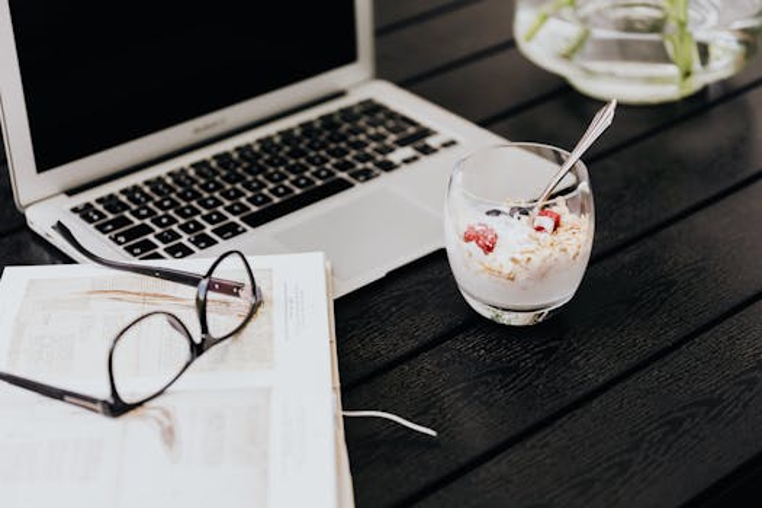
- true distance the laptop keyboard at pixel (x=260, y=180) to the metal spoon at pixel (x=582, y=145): 23 cm
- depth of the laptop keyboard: 109 cm
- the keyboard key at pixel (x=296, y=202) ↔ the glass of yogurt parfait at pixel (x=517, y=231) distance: 18 cm
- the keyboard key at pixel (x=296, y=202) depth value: 107 cm
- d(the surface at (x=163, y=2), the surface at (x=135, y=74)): 5 cm
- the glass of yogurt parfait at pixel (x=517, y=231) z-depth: 94 cm
